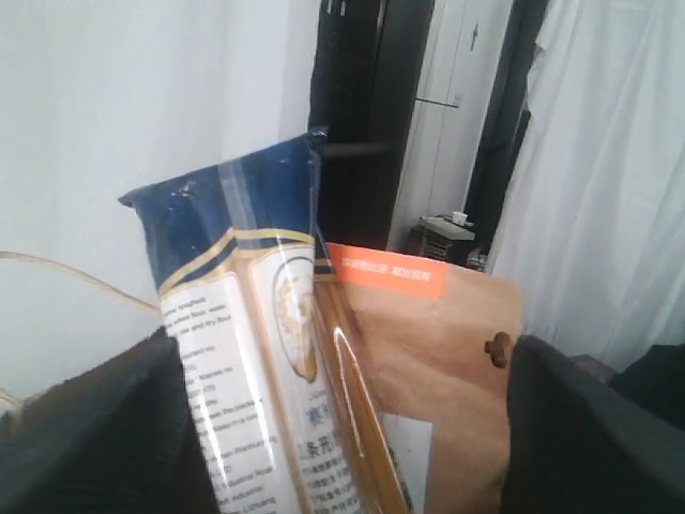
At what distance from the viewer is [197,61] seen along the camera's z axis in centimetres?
59.3

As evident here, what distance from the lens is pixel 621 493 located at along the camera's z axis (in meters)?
0.075

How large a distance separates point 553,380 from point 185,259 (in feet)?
0.491

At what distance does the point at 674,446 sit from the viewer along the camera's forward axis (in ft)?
0.244

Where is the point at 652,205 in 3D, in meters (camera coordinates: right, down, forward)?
(1.038, -0.094, 1.773)

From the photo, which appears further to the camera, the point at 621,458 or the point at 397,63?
the point at 397,63

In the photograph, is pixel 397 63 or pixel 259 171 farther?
pixel 397 63

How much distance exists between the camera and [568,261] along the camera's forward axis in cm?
198.0

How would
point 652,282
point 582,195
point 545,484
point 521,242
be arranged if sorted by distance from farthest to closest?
point 521,242 → point 582,195 → point 652,282 → point 545,484

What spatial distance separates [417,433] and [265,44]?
1.912 ft

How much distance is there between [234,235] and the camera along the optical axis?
207 millimetres

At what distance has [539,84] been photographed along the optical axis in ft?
6.776

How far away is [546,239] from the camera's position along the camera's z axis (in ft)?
6.733

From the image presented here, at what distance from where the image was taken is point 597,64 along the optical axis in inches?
75.57

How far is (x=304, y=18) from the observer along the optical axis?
742 mm

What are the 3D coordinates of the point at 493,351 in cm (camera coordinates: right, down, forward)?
(6.5, 5.0, 22.5)

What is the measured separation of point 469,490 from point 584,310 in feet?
6.281

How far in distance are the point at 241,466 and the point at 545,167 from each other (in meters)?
2.080

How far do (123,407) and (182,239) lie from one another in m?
0.127

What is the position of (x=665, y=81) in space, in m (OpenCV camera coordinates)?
(1.068, -0.498, 1.751)

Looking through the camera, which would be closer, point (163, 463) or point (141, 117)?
point (163, 463)

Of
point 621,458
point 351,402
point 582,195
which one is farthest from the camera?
point 582,195

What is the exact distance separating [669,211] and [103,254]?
177.1 centimetres
